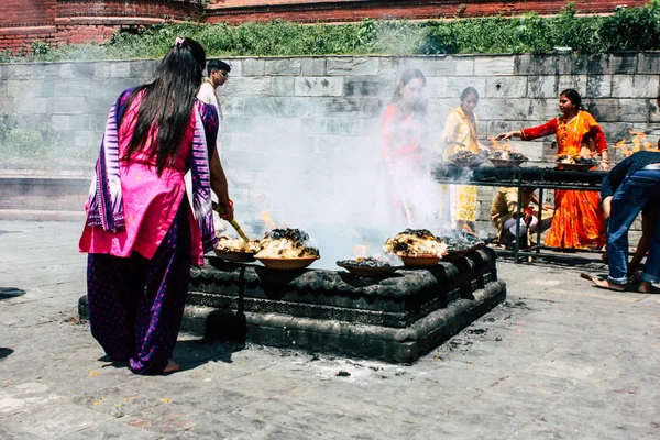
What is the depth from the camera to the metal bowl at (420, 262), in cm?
551.2
